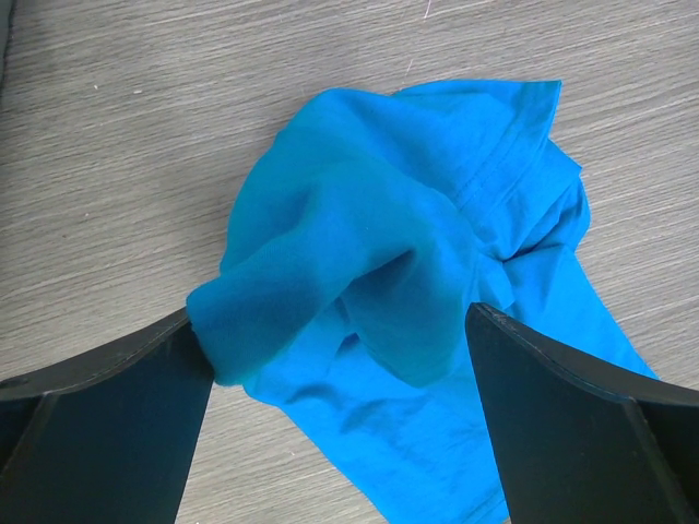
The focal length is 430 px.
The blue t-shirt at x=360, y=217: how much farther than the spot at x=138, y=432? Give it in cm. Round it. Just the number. 5
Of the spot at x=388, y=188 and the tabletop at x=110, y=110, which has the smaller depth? spot at x=388, y=188
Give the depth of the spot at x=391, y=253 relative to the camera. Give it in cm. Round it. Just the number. 14
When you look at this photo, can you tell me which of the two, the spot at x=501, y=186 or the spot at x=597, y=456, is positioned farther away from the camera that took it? spot at x=501, y=186
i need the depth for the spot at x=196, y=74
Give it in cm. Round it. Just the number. 24
